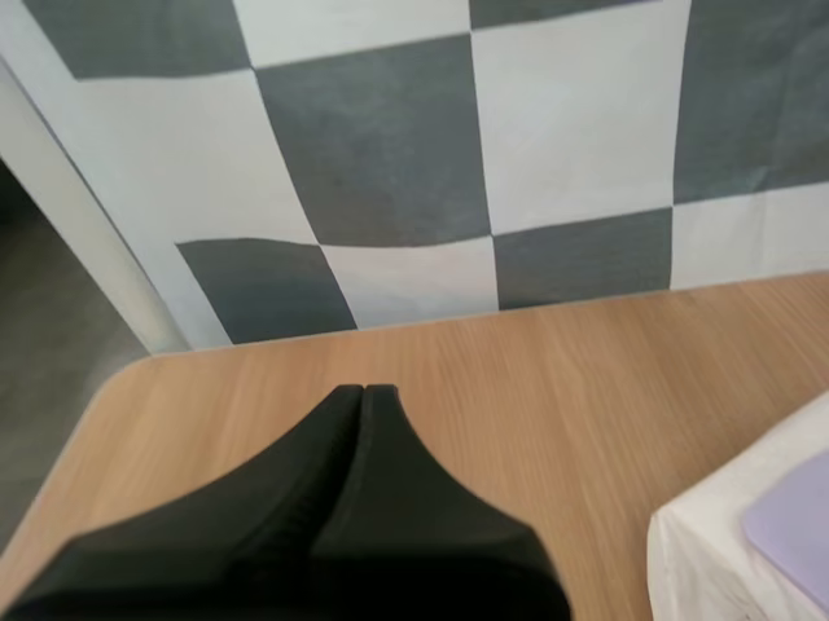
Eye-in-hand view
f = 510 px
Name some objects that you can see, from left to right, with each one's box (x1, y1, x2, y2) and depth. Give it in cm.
- checkered board: [0, 0, 829, 347]; 39.7 cm
- light purple flat object: [742, 452, 829, 615]; 22.4 cm

